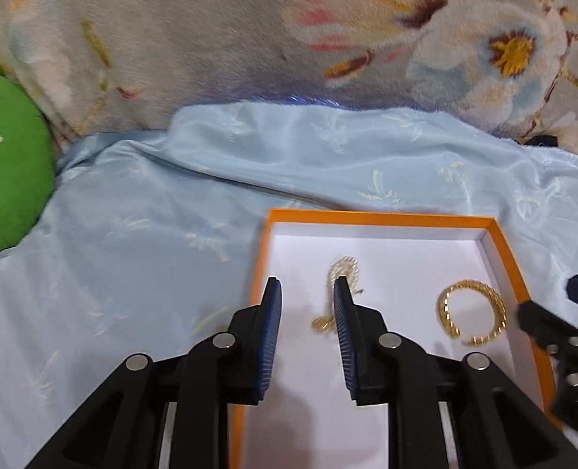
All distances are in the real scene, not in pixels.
Operator: dist pixel (457, 158) to pixel (510, 355)? Tell me briefly.
Robot: The distance is about 20.3 cm.
Operator: Quick one: pixel (117, 211) or pixel (341, 267), which is farther out from the camera? Tell me briefly.
Robot: Pixel (117, 211) is further away.
Operator: Checking: how far is pixel (346, 436) from my camera right now? Tell me briefly.
Robot: That's 14.7 cm.
Operator: What is the direct line distance between pixel (346, 436) and pixel (199, 48)? Tell me briefly.
Robot: Around 36.1 cm, point to point.
Operator: Which of pixel (514, 89) and pixel (510, 355) is at the greater distance from the camera? Tell me briefly.
Robot: The farther one is pixel (514, 89).
